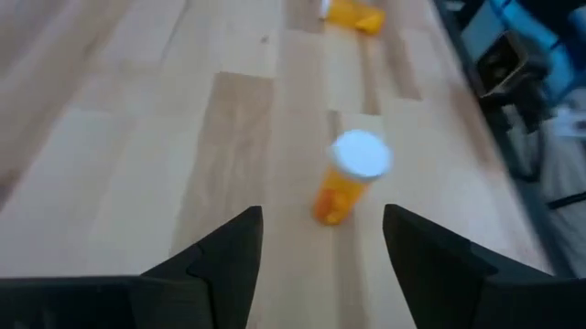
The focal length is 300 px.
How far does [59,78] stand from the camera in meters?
0.206

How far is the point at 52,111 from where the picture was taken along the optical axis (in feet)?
0.623

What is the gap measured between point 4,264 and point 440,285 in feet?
0.616

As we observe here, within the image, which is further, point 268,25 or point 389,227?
point 268,25

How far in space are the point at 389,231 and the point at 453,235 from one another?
0.025m

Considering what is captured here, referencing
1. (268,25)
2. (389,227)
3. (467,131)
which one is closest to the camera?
(389,227)

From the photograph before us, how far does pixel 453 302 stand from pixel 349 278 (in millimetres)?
103

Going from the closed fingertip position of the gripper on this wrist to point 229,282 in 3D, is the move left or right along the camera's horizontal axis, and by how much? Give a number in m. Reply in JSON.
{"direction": "left", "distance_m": 0.026}

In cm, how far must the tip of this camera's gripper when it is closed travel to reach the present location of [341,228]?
7.5

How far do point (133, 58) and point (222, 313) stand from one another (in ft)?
0.752

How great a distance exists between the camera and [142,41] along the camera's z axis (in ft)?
0.791

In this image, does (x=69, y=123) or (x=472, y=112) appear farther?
(x=472, y=112)

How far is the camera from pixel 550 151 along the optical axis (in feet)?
0.733

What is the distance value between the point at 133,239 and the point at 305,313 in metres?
0.098

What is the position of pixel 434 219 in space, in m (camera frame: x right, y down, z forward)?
(0.091, 0.035, 0.195)

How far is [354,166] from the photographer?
0.131 meters

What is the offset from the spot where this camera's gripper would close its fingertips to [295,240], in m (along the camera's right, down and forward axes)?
(-0.011, 0.023, 0.061)

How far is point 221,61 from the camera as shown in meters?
0.243

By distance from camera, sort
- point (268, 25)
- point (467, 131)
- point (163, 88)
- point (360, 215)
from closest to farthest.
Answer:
point (360, 215) < point (163, 88) < point (467, 131) < point (268, 25)

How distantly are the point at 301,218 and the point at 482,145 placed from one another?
170 millimetres

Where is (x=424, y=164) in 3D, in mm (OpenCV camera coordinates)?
(95, -2, 219)

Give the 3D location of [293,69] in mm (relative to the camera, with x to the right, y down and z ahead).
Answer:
(-2, -83, 253)

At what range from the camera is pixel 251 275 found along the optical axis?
8.8 centimetres

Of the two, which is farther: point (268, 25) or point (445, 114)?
point (268, 25)

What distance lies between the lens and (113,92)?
20.7cm

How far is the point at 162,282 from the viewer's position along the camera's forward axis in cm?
4.3

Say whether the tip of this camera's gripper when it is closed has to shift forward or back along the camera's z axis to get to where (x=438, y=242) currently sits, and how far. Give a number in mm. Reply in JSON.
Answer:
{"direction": "back", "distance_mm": 36}
